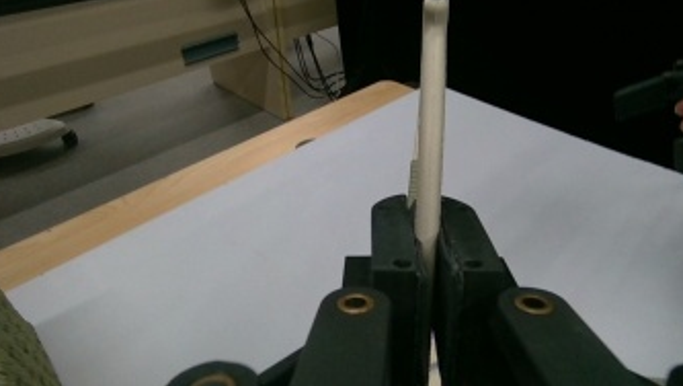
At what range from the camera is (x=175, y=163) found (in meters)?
1.694

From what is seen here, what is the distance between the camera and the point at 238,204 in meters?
0.513

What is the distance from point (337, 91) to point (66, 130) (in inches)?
42.61

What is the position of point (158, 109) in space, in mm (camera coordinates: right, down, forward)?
(-801, -365, 2036)

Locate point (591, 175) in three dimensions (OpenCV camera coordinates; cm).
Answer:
(30.6, -2.2, 52.3)

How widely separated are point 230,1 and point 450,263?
5.501 ft

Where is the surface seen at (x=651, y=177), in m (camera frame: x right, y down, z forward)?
(0.377, -0.019, 0.514)

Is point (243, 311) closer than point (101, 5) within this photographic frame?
Yes

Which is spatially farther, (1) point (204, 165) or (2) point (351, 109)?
(2) point (351, 109)

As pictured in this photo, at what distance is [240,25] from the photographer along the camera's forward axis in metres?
1.633

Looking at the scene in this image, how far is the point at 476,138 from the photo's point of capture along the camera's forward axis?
0.605 metres

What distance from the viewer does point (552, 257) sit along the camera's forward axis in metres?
0.421

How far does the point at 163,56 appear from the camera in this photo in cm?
150.2

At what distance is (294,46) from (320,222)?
1.524m

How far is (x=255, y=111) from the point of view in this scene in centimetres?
199.4

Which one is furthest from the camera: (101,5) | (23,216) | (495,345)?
(23,216)

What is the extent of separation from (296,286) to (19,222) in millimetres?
1427

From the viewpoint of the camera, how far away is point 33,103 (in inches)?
52.03

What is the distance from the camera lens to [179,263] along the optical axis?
1.448 ft

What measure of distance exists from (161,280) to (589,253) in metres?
0.415

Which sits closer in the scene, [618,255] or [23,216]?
[618,255]

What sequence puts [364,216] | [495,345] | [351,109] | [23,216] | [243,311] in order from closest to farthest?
[495,345] < [243,311] < [364,216] < [351,109] < [23,216]

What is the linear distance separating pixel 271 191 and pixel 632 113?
0.373 meters
